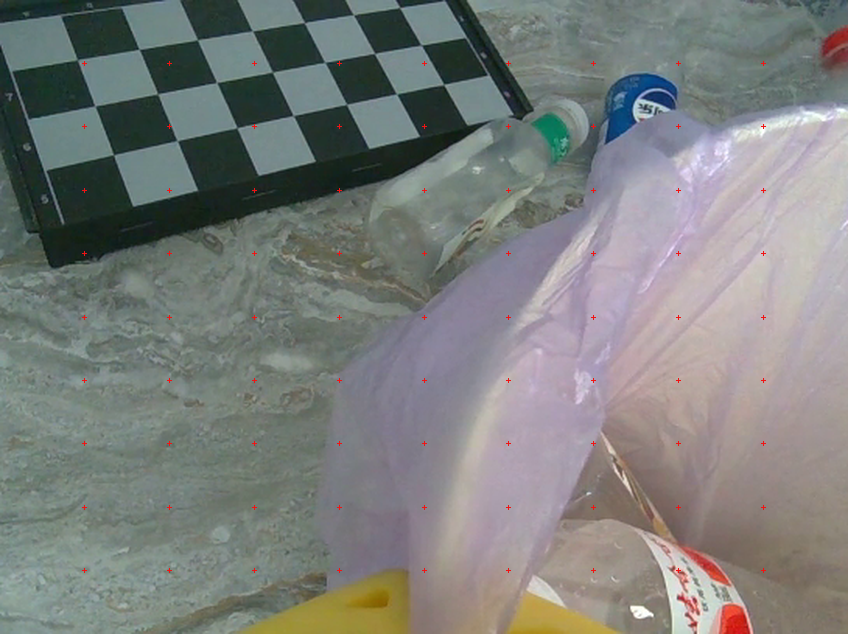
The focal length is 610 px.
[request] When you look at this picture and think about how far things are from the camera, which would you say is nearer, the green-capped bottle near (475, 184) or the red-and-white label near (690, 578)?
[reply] red-and-white label
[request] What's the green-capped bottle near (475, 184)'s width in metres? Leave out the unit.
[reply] 0.06
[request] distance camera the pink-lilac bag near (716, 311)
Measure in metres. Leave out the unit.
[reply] 0.18
